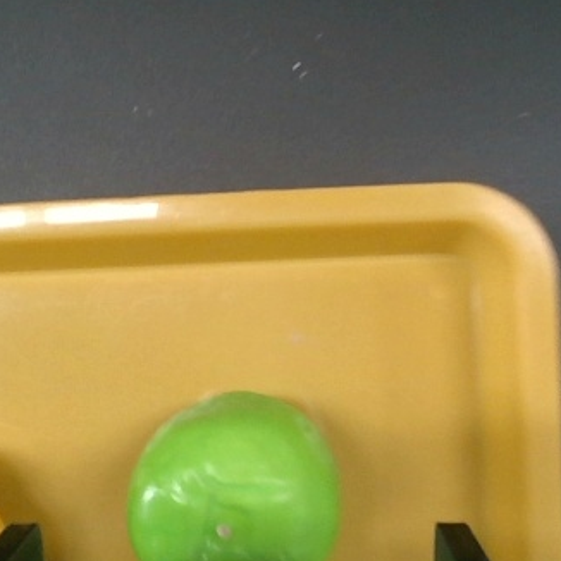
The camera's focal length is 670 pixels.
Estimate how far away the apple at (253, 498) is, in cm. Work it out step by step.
True size ≈ 7.2 cm
Edge pixels: (132, 547), (335, 465)
Apparent size = sqrt((335 - 132)^2 + (547 - 465)^2) = 219 px
Distance from the camera = focal length * true size / apparent size = 670 * 7.2 / 219 = 22.0 cm
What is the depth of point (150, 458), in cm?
22.1
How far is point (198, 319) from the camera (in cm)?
28.2
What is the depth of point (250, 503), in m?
0.207
